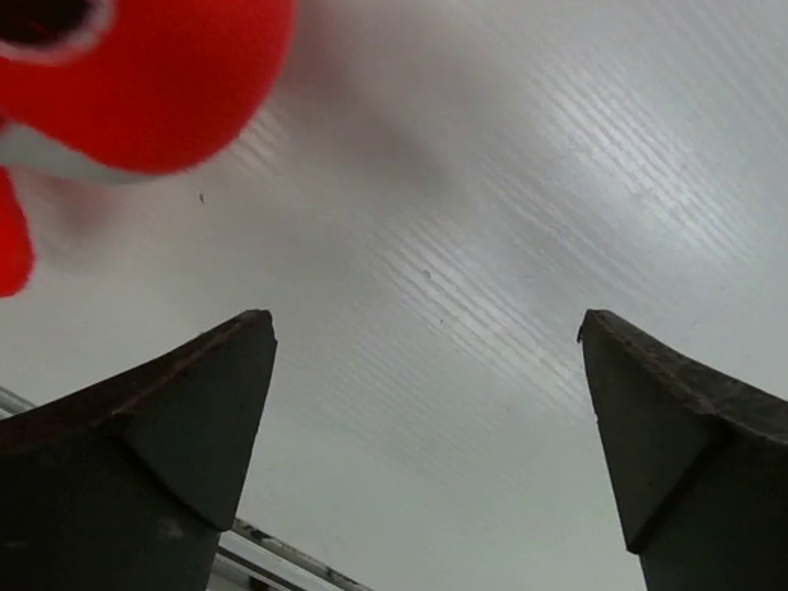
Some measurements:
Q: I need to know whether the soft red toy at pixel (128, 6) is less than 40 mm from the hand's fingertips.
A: Nope.
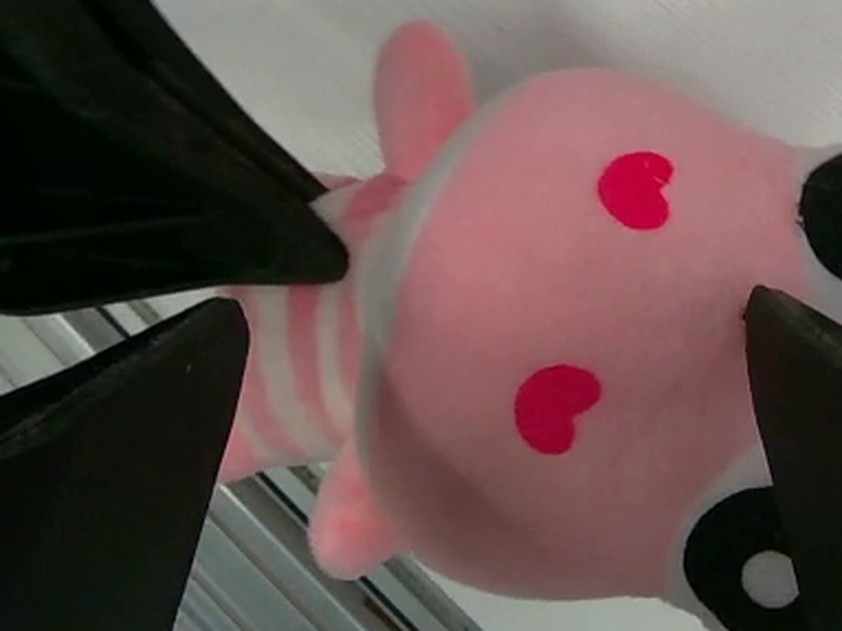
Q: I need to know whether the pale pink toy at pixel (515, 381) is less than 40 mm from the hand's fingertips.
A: Yep.
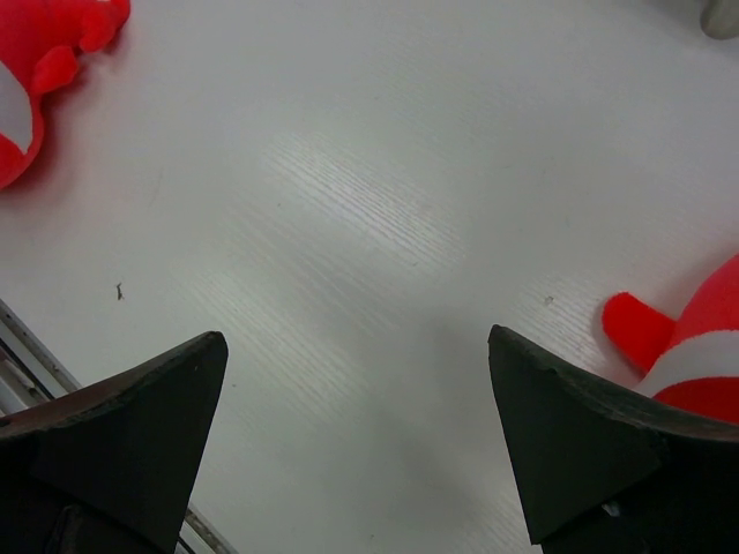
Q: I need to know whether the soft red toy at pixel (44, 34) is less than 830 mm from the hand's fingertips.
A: Yep.
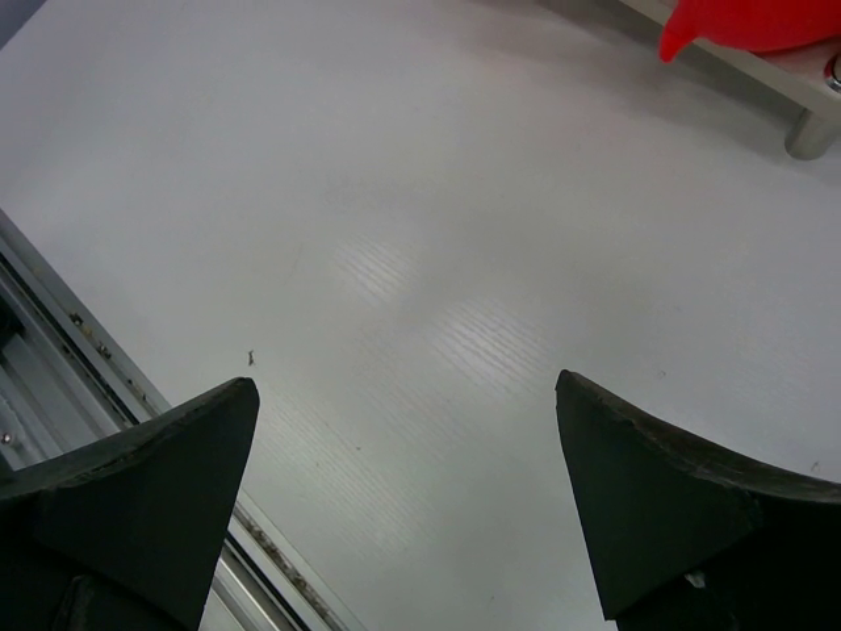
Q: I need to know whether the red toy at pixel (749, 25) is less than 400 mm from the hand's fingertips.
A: Yep.
